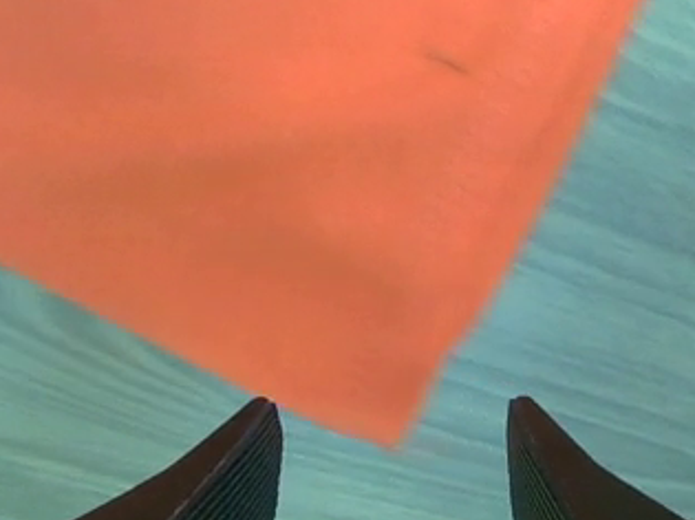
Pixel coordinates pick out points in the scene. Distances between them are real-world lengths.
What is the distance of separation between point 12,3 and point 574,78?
0.400 ft

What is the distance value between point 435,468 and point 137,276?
0.306 ft

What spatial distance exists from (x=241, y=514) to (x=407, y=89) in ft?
0.370

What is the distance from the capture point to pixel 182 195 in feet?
0.659

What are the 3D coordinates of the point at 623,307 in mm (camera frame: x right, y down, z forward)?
(72, 12, 223)

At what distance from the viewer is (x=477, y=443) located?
0.762ft

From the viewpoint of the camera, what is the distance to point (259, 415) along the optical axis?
13.8 cm

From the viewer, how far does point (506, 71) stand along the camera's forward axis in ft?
0.654

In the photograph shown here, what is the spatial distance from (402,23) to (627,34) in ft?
0.174

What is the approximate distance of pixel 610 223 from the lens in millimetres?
215

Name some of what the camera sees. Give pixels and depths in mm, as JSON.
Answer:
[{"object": "t-shirt", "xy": [153, 36], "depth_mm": 190}]

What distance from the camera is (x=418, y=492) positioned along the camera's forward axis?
235 mm

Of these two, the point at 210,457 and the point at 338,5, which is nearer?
the point at 210,457

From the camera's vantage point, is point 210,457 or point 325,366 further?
point 325,366

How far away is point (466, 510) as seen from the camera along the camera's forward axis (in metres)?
0.239

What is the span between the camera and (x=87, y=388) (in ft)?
0.712

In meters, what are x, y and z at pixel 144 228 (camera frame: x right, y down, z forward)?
(-0.046, -0.007, 0.202)

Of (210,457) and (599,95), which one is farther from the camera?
(599,95)
